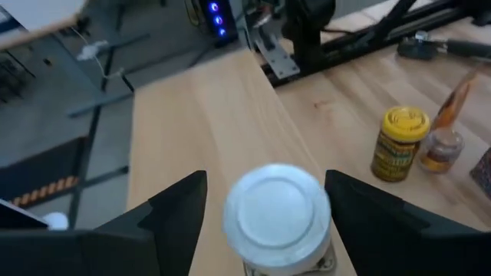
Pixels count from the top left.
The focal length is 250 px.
the yellow-capped jar at pixel (406,123) left or right of hand = right
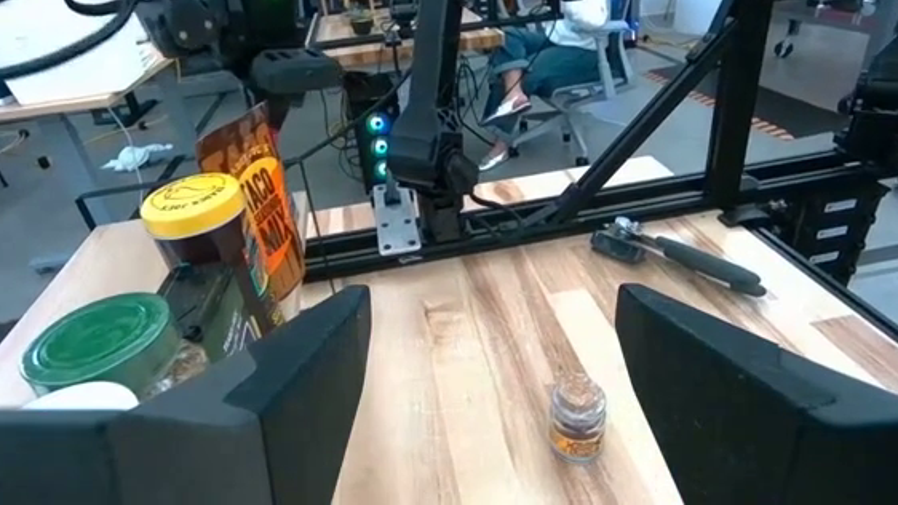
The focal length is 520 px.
the jar at pixel (576,398) left or right of hand = right
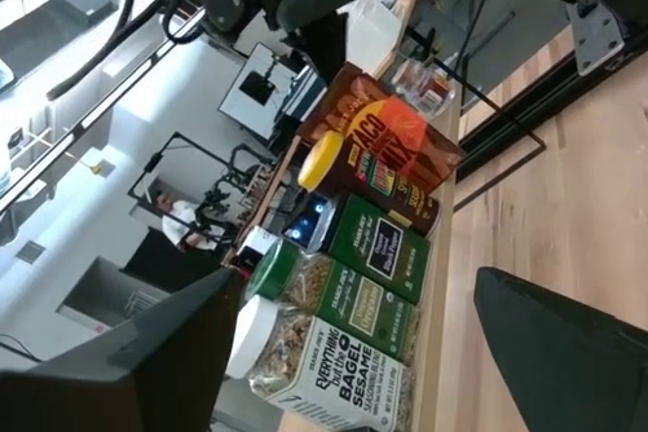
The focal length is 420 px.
the jar at pixel (314,370) left or right of hand = left
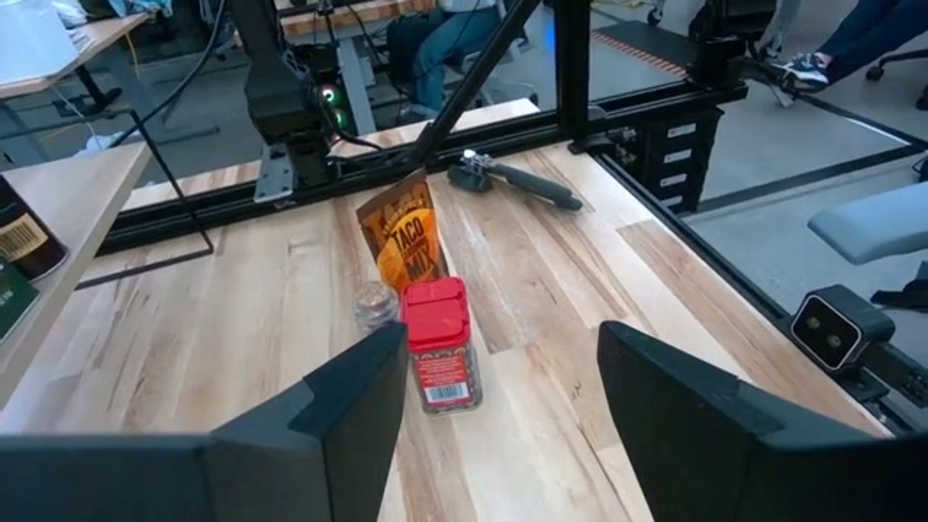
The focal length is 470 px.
the small jar at pixel (437,312) left or right of hand = left
